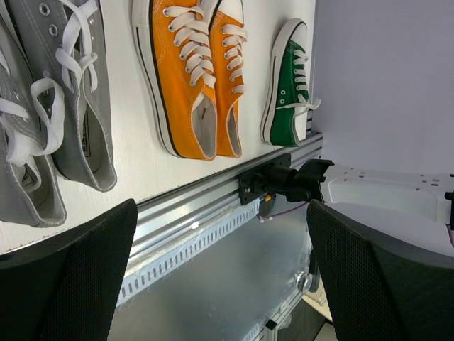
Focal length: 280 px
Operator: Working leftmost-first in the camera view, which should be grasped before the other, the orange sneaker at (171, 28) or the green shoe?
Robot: the orange sneaker
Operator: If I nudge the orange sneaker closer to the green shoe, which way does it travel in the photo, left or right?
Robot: right
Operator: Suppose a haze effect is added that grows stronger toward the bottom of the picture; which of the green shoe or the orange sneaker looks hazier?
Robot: the green shoe
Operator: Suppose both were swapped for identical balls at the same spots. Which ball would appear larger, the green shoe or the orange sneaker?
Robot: the orange sneaker
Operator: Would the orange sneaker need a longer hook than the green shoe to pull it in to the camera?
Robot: no
